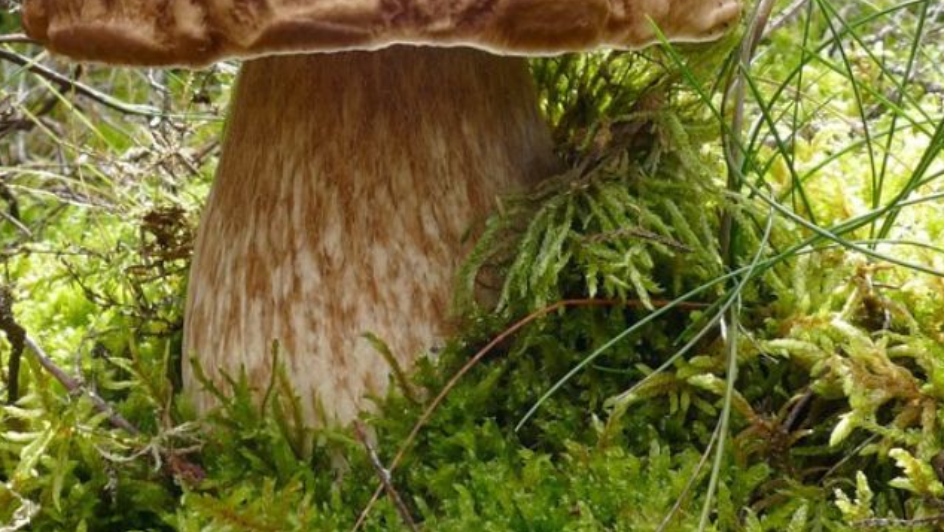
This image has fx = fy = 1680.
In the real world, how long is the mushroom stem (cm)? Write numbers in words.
Ten centimetres.
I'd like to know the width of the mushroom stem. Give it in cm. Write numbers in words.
Seven centimetres.
